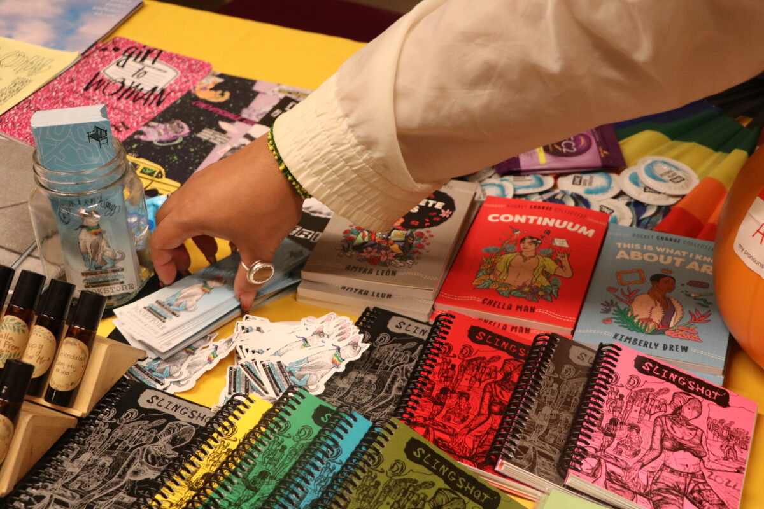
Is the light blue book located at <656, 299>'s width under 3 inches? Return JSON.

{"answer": false}

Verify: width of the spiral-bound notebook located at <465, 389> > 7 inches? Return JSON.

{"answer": false}

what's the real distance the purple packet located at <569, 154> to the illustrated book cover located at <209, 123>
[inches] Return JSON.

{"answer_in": 13.2}

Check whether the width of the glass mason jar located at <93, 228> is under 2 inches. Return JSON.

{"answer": false}

